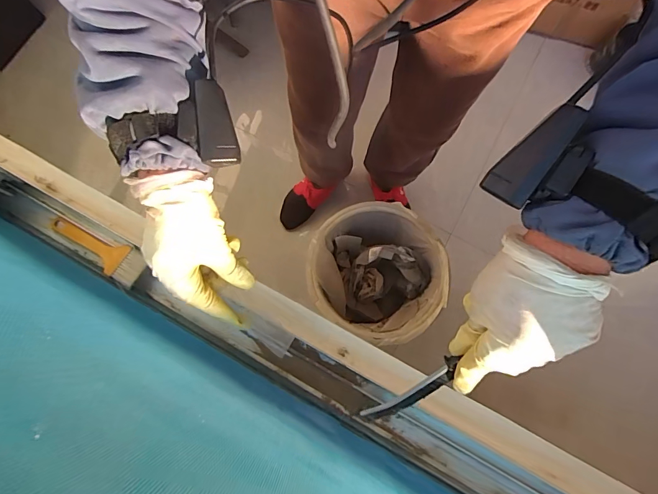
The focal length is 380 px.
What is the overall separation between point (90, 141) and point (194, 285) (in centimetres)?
127.6

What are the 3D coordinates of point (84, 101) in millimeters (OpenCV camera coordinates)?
(-198, -118, 300)

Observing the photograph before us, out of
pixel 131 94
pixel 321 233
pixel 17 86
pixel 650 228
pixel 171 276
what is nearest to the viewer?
pixel 650 228

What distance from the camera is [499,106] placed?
45.01 inches

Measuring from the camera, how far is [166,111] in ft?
1.00

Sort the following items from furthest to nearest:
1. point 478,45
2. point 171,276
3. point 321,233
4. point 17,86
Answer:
point 17,86 → point 321,233 → point 478,45 → point 171,276

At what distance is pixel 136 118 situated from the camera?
301mm

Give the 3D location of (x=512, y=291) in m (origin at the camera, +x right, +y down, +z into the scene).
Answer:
(0.124, 0.030, 0.265)

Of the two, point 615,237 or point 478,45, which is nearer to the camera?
point 615,237

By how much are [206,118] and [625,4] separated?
1.21 meters

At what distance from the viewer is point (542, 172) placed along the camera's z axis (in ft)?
0.81

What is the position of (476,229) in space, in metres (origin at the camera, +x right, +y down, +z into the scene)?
(0.425, -0.051, 1.130)

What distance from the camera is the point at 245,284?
36.5cm

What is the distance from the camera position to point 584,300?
0.861 ft

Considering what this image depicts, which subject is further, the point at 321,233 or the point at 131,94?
the point at 321,233

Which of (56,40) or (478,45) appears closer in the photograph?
(478,45)

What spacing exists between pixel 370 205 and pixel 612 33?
0.90 m

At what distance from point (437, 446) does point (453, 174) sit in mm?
879

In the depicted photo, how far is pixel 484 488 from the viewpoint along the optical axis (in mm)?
413

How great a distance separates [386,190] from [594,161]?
2.459ft

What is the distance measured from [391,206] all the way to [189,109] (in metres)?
0.53

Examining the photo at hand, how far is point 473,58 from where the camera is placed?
52.4 cm

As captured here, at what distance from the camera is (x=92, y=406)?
702 millimetres
